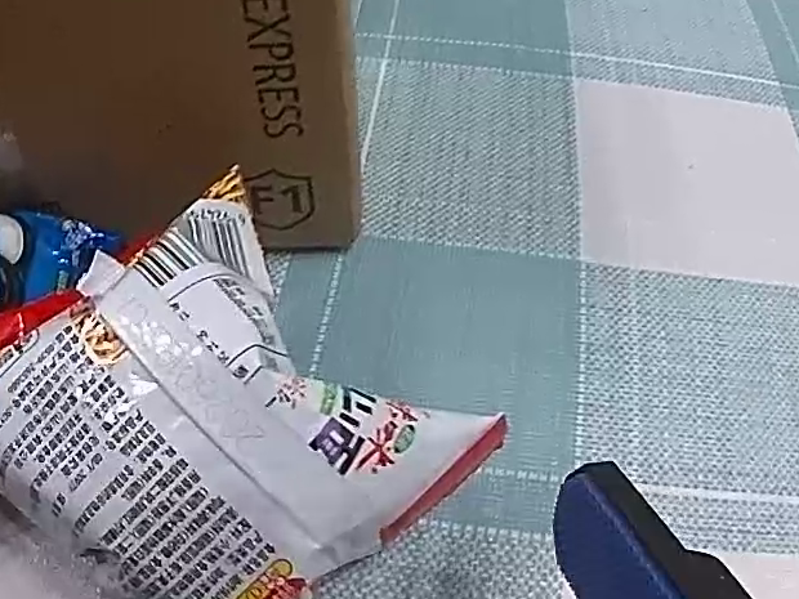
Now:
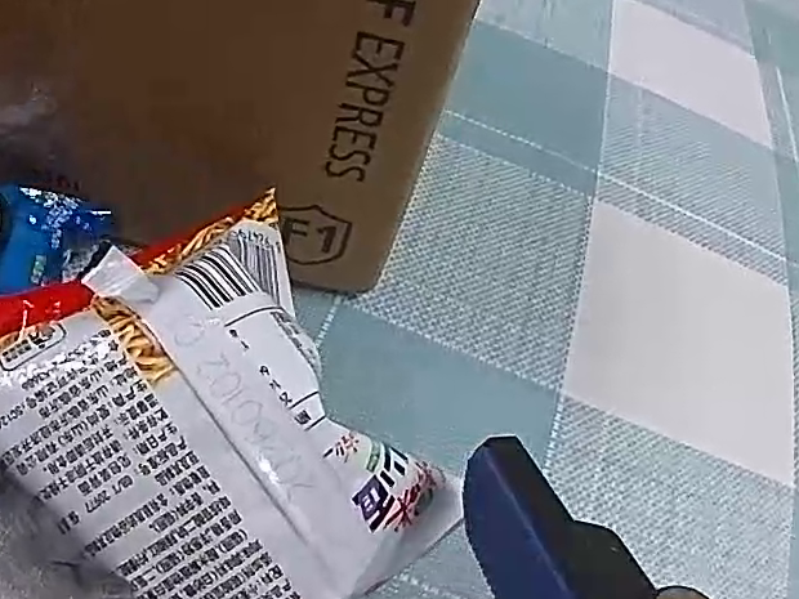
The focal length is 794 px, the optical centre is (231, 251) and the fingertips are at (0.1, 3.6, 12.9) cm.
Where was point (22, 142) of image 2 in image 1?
[0, 177]
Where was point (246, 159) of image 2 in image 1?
[201, 144]
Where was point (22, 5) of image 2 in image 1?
out of view
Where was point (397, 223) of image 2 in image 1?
[355, 163]
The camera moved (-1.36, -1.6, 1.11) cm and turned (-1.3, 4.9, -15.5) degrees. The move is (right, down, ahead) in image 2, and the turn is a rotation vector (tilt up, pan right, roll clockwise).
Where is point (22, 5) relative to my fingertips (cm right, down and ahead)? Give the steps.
Same point in image 1: out of view, so can't triangulate
Depth by eye ~ 14.6 cm
Right of the camera ~ -4.1 cm
Down from the camera ~ -4.8 cm
From the fingertips = (right, down, depth) - fingertips = (-4.1, -4.8, 14.6) - (0.1, 3.6, 12.9) = (-4.2, -8.4, 1.7) cm
Between the fingers? no
